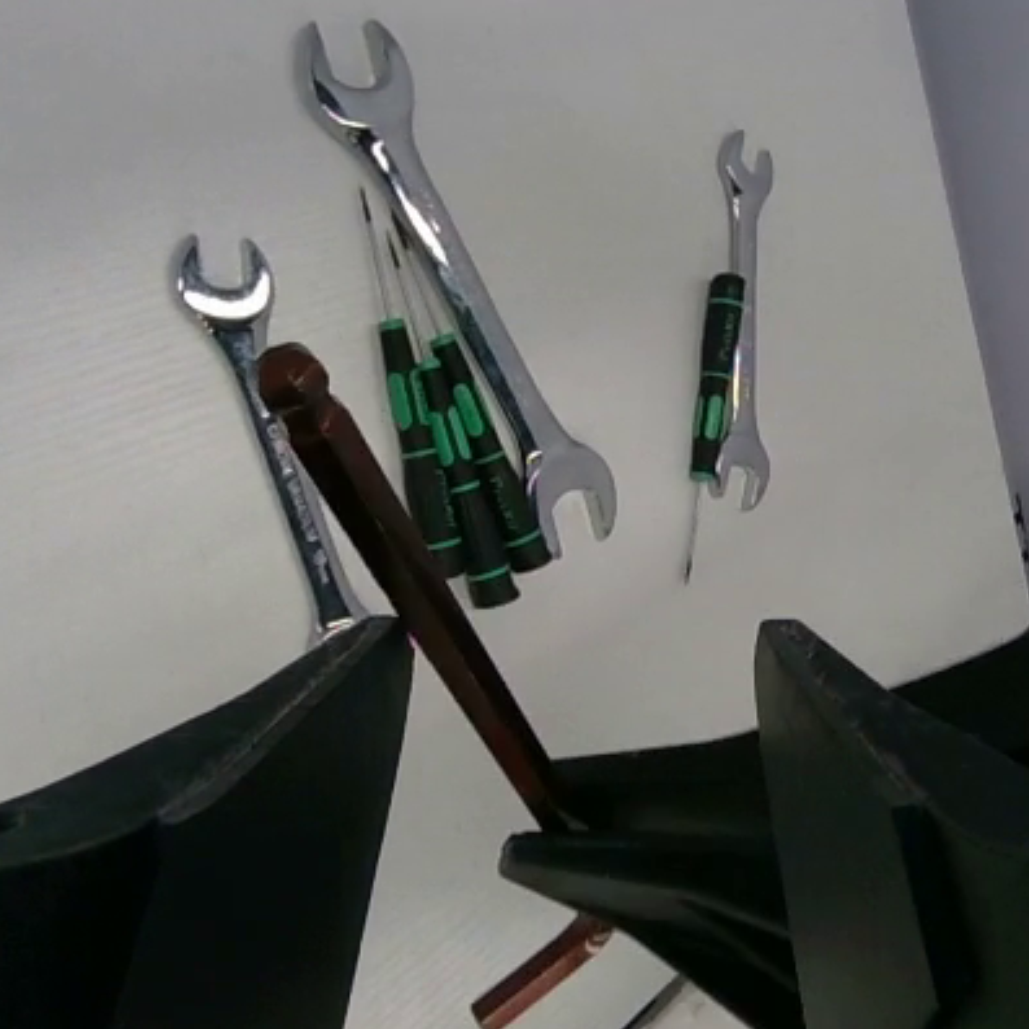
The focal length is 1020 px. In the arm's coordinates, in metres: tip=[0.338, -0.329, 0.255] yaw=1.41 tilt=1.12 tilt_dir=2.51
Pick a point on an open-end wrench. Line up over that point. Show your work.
Open-end wrench: pixel (366, 117)
Where the gripper would land: (112, 599)
Gap right in the image: about 0.078 m
Gap up in the image: about 0.172 m
Image right, in the arm's axes = (cos(yaw), sin(yaw)) = (cos(1.41), sin(1.41)) = (0.160, 0.987)
Image up, in the arm's axes = (-sin(yaw), cos(yaw)) = (-0.987, 0.160)
Move = gap right * image right + gap up * image up = 0.078 * (0.160, 0.987) + 0.172 * (-0.987, 0.160) = (-0.157, 0.105) m
Goal = tip + move = (0.338, -0.329) + (-0.157, 0.105) = (0.181, -0.224) m
Length of the move = sqrt((-0.157)^2 + 0.105^2) = 0.189 m
Already lined up (within 0.02 m)? 0.189 >= 0.02, so no
